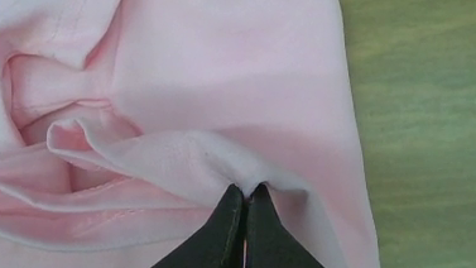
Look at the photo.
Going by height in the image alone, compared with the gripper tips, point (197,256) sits lower.
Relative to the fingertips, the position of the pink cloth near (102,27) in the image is higher.
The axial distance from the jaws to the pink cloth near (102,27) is 7.8 centimeters.
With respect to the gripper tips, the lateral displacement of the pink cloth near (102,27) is 5.9 centimeters to the left.
